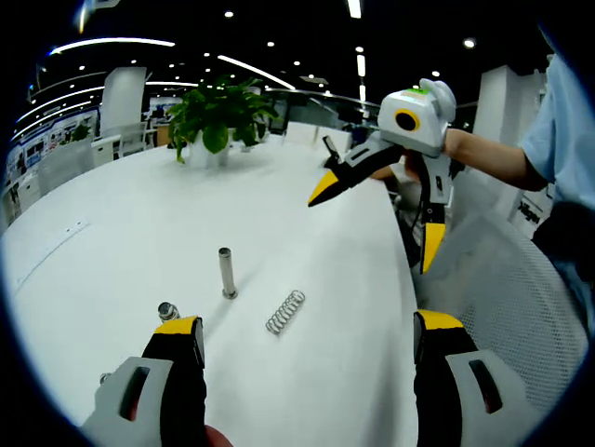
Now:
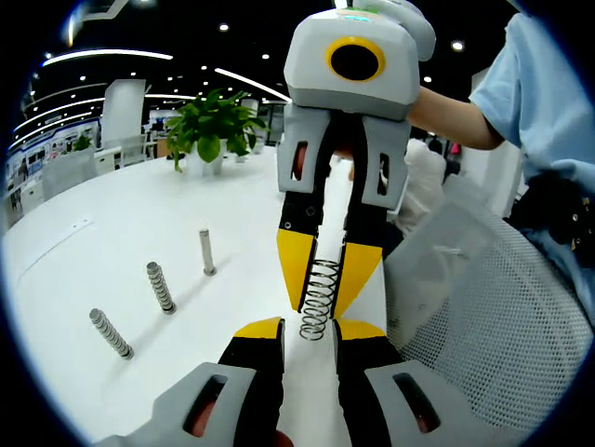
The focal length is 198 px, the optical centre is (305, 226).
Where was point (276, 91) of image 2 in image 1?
[280, 79]
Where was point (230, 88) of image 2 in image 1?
[232, 75]
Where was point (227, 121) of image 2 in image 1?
[236, 109]
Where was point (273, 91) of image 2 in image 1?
[277, 79]
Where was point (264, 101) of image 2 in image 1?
[267, 88]
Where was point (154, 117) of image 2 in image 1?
[155, 105]
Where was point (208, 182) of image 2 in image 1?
[214, 174]
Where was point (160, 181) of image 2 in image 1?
[161, 173]
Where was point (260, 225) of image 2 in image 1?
[279, 229]
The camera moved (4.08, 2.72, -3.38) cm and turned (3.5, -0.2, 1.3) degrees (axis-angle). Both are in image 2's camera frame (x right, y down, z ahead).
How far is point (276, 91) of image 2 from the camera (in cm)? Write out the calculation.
Match in image 1: (280, 79)
Lens distortion: too large to triangulate
Estimated depth: about 493.4 cm
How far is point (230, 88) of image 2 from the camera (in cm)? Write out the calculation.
Match in image 1: (232, 75)
Lens distortion: too large to triangulate
Estimated depth: about 463.8 cm
